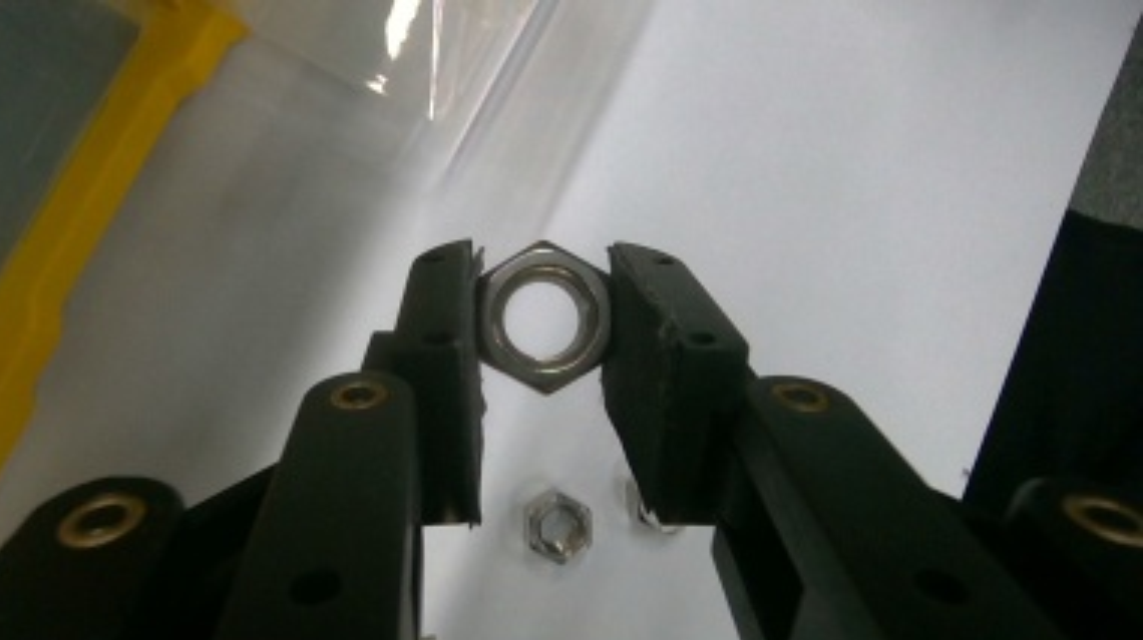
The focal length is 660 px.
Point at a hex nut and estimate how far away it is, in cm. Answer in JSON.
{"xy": [560, 518], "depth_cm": 21.7}
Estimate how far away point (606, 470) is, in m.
0.228
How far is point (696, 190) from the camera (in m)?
0.241
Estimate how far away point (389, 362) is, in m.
0.088
